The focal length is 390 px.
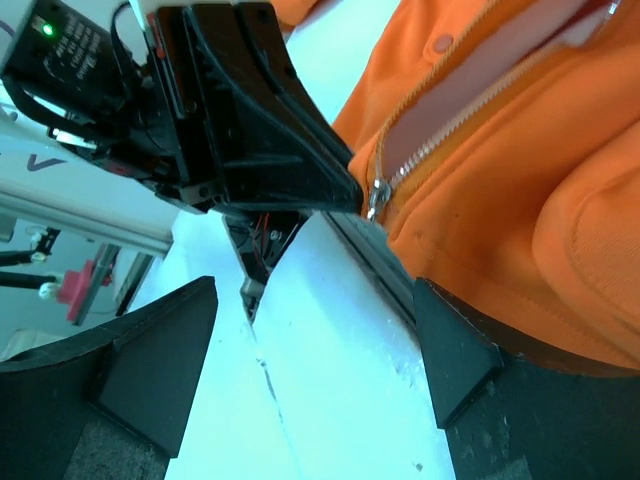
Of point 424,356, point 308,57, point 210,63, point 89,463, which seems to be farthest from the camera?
point 308,57

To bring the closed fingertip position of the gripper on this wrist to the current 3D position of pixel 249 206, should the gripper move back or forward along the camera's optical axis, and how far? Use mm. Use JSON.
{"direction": "forward", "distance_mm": 71}

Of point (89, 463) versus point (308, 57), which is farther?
point (308, 57)

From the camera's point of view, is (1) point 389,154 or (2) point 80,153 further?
(2) point 80,153

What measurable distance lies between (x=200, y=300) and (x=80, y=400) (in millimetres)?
62

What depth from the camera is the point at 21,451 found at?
60mm

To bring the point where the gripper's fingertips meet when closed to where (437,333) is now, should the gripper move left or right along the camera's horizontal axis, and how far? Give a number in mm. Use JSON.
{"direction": "right", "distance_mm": 39}

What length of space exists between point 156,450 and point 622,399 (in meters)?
0.102

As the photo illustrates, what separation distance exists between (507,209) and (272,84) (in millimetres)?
130

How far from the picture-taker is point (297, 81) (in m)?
0.210

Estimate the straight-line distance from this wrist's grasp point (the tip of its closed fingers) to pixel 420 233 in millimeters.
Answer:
49

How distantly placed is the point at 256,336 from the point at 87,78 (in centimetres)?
27.8

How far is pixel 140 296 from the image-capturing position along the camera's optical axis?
0.835 meters

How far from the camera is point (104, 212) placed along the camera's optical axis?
72.1 cm

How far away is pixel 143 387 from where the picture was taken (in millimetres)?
92

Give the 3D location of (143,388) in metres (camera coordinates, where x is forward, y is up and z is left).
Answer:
(0.092, -0.036, 0.044)

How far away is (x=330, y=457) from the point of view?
10.83 inches

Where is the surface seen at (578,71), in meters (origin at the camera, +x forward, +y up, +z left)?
(0.137, 0.059, -0.088)

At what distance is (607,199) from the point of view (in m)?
0.128

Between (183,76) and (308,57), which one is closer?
(183,76)

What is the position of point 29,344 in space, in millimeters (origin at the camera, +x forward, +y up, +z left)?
(646, -179, 498)

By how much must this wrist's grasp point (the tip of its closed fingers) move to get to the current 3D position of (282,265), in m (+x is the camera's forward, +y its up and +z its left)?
(0.260, -0.010, 0.042)

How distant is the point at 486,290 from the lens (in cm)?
16.7

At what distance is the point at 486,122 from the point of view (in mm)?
147

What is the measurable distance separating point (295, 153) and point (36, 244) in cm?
124.0

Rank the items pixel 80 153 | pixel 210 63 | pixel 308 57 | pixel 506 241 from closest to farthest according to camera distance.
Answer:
1. pixel 506 241
2. pixel 210 63
3. pixel 80 153
4. pixel 308 57

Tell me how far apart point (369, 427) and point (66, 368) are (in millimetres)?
227
